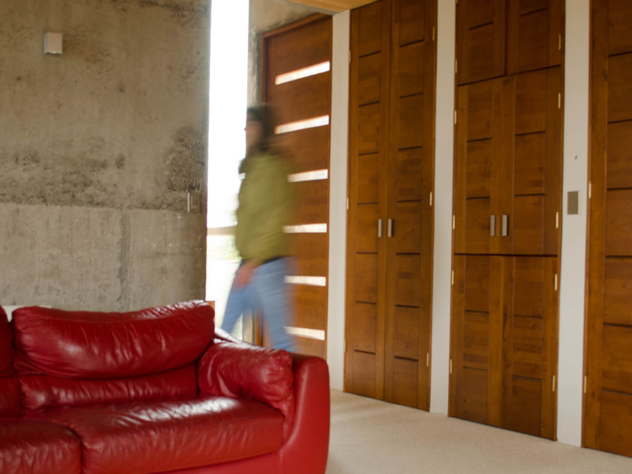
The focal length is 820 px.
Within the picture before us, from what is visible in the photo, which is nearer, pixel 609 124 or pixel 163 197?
pixel 609 124

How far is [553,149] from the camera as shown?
474cm

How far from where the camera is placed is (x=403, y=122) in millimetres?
5783

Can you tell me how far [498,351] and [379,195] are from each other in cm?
152

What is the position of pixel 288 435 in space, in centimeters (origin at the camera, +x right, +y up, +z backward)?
(-11, -80, -326)

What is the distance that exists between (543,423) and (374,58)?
9.48ft

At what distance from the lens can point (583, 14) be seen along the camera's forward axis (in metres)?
4.63

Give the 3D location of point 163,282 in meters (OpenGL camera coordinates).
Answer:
(-1.00, -0.30, -5.42)

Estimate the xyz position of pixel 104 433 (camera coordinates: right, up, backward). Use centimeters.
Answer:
(-74, -69, -286)

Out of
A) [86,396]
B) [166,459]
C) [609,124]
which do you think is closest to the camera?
[166,459]

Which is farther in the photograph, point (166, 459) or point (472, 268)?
point (472, 268)

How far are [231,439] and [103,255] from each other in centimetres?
245

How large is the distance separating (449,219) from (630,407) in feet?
5.64

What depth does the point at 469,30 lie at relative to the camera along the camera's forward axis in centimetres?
532

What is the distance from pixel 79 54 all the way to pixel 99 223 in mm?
1052

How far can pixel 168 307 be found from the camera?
12.8ft

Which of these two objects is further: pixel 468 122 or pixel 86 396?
pixel 468 122

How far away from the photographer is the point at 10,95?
4.95 metres

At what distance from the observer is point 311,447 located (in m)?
3.30

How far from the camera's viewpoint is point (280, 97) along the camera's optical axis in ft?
23.1

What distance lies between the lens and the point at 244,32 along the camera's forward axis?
7416mm

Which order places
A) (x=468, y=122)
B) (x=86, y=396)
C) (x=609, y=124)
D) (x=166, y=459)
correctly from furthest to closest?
(x=468, y=122) > (x=609, y=124) > (x=86, y=396) > (x=166, y=459)

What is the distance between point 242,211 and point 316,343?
50.7 inches
